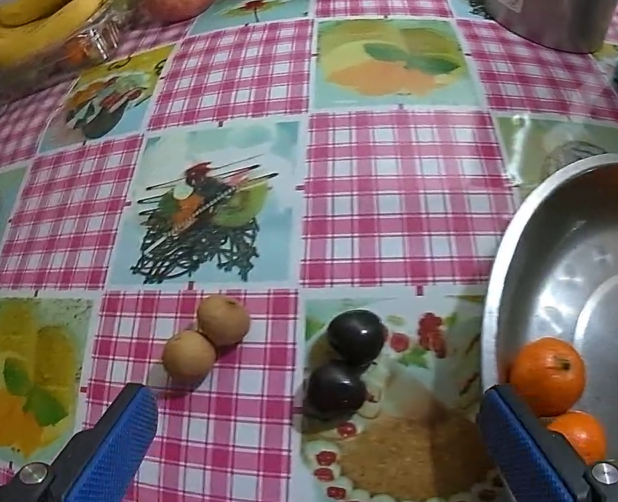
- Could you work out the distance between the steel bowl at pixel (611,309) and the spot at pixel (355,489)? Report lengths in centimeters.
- roughly 16.5 centimeters
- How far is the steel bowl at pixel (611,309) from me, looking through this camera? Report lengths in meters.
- Looks like 0.177 meters.
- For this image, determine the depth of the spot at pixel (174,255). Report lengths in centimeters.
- 23.1 centimeters or so.
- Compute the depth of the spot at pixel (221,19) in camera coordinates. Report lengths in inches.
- 13.5 inches.
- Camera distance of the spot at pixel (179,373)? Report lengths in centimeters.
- I'd say 18.0 centimeters.
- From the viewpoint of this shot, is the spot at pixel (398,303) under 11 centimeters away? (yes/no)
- no
